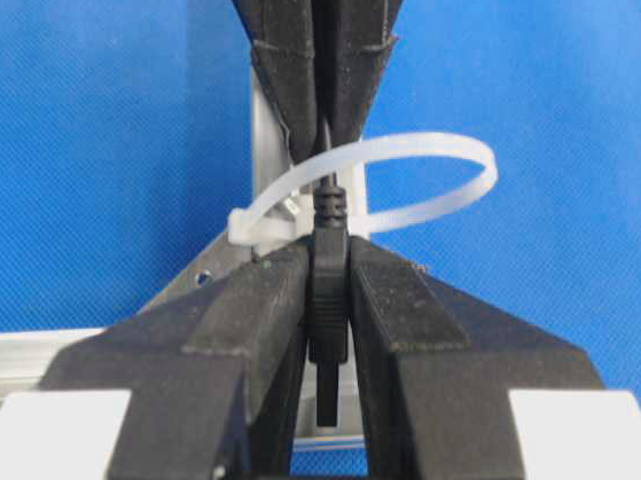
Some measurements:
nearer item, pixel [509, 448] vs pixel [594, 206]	Pixel [509, 448]
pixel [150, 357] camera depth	0.074 m
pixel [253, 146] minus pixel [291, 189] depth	0.046 m
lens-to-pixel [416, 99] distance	0.226 m
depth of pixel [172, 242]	0.208 m
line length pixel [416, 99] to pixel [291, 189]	0.087 m
